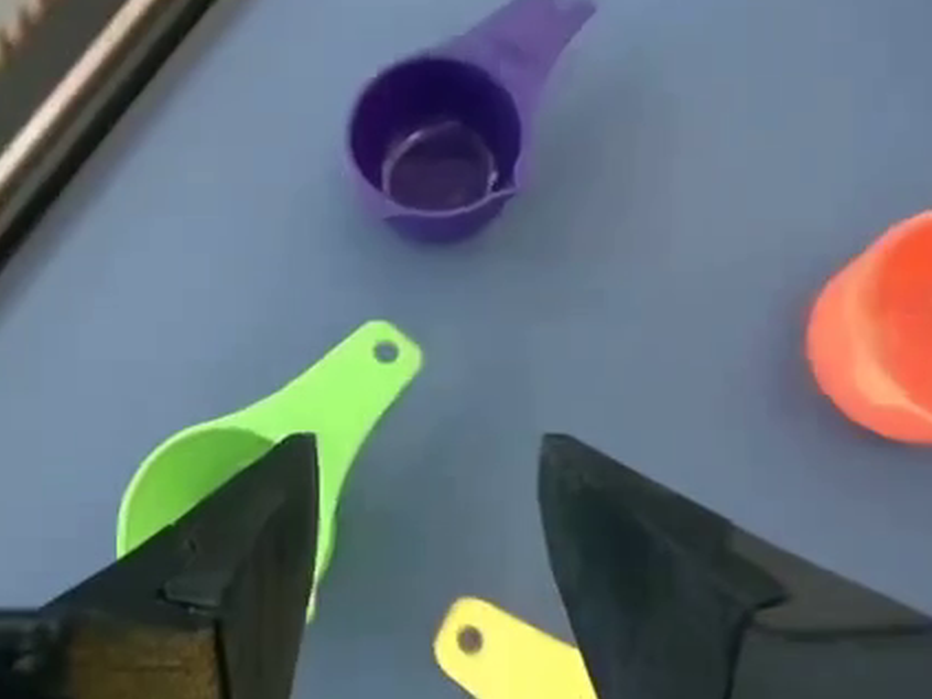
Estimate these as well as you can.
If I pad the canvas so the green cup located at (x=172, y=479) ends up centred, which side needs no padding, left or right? right
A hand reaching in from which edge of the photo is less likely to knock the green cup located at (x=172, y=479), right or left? right
